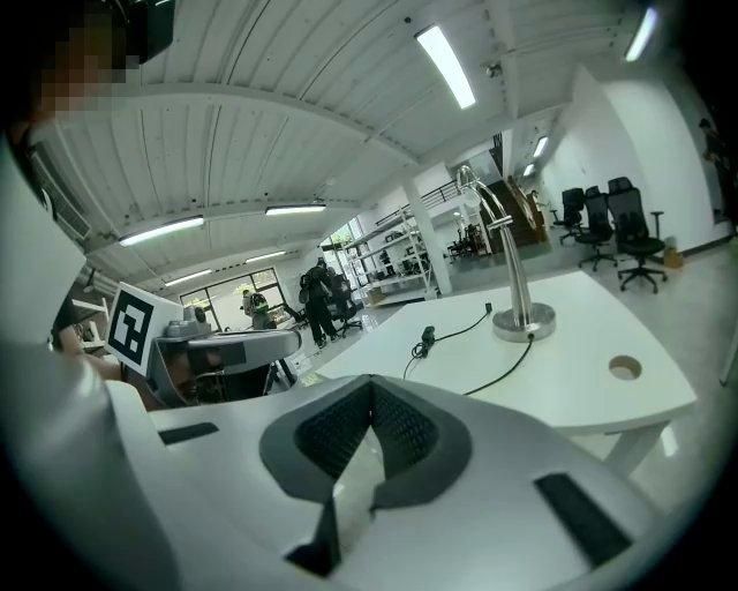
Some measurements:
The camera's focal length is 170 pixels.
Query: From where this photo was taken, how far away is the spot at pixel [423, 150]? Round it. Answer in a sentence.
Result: The spot at pixel [423, 150] lies at roughly 2.7 metres from the camera.
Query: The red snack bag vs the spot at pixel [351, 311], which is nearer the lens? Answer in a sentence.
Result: I can't see the red snack bag here.
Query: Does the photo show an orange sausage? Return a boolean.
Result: False
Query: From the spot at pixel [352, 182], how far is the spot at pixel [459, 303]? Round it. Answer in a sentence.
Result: Measured in 3D, the distance from the spot at pixel [352, 182] to the spot at pixel [459, 303] is 3.4 metres.
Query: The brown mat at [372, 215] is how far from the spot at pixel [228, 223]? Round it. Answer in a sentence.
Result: I don't see a brown mat.
